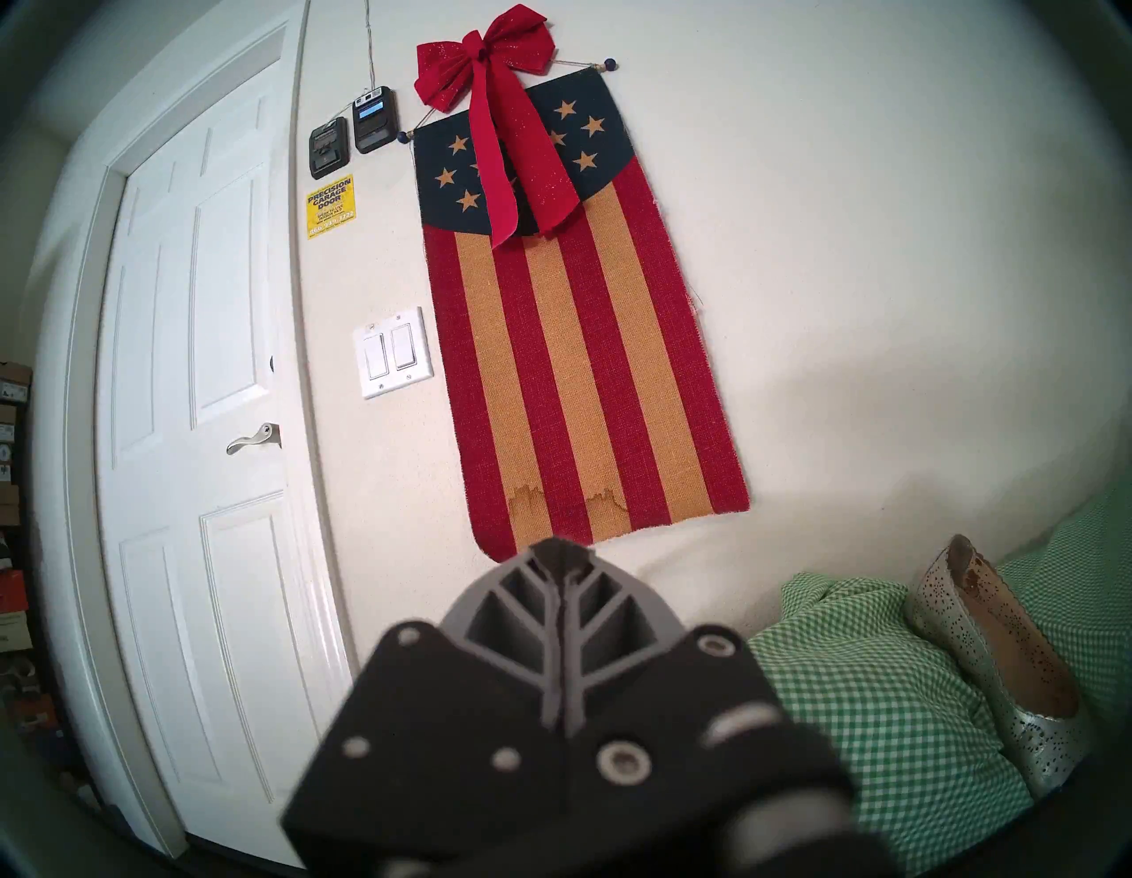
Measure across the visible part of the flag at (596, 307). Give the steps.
True size: about 34.1 cm
Edge pixels: (440, 350), (683, 284)
Size in the image = sqrt((683 - 440)^2 + (350 - 284)^2) = 252 px
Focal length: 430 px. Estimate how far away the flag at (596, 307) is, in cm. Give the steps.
Depth = focal length * true size / size in the image = 430 * 34.1 / 252 = 58.2 cm
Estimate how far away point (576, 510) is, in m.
0.540
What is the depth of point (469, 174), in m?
0.640
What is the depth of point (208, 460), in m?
0.774
